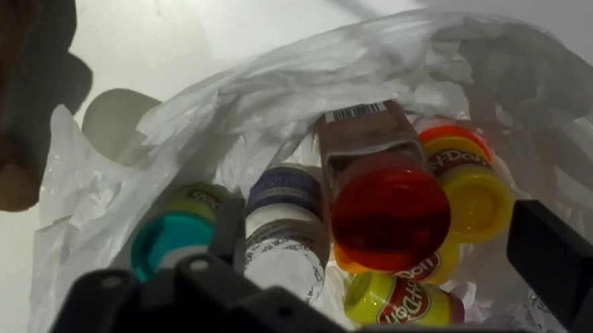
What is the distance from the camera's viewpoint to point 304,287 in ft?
0.72

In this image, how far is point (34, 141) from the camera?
11.24 inches

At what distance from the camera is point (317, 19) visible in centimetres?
26.0

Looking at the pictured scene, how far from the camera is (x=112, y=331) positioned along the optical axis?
0.304 feet

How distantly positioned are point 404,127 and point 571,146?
79mm

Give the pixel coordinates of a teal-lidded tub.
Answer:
(176, 236)

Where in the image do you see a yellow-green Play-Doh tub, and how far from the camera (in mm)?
[402, 300], 284 mm

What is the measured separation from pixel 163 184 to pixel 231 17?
10.2cm

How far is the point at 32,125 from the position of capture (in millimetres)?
283

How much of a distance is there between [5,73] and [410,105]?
0.663 feet

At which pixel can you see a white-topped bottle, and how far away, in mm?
[284,263], 216 mm

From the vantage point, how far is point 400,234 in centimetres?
19.7

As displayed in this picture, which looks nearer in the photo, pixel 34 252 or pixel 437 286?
pixel 34 252

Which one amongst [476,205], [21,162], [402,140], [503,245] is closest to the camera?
[402,140]

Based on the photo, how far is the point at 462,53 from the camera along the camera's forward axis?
0.23 m

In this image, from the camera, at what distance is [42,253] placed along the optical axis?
9.57 inches

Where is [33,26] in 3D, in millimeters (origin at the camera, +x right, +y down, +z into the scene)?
(-129, -69, 236)

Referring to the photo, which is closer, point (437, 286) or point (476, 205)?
point (476, 205)

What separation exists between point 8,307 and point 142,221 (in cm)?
16.4

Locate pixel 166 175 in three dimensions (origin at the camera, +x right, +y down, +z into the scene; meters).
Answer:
(-0.056, 0.004, 0.210)
